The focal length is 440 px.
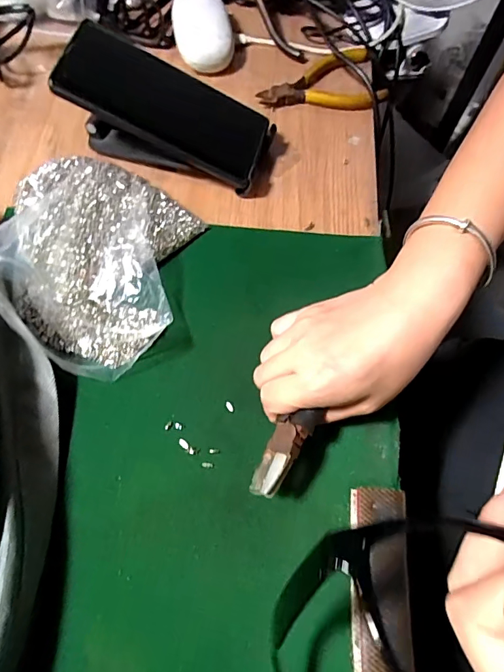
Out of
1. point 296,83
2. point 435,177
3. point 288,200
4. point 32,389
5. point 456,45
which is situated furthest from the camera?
point 456,45

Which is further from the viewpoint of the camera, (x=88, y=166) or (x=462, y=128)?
(x=462, y=128)

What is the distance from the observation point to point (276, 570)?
0.844ft

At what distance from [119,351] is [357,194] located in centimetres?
23.9

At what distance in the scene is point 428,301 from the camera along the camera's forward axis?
0.806ft

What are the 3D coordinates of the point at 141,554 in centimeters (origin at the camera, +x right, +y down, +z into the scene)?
(-6.7, 13.3, 25.7)

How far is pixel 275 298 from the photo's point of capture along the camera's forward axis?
0.339m

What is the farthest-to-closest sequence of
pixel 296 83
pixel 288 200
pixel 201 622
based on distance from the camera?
pixel 296 83 → pixel 288 200 → pixel 201 622

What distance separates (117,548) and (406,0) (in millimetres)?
584

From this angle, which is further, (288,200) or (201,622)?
(288,200)

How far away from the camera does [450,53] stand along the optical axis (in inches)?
47.47

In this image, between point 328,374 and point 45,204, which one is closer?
point 328,374

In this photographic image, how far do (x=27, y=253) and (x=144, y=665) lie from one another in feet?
0.925

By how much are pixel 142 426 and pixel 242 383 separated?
74 millimetres

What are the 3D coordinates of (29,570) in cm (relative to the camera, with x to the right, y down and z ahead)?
(-12.4, 13.1, 23.4)

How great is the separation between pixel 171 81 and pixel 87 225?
14.5cm

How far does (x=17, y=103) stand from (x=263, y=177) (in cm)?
25.1

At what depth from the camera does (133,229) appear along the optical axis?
1.095ft

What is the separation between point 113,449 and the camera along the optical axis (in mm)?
282

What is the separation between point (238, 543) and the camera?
0.863 feet

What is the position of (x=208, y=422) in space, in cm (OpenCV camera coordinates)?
(-3.0, 6.0, 29.7)

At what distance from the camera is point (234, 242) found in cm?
36.4

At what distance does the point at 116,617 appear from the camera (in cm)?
24.4
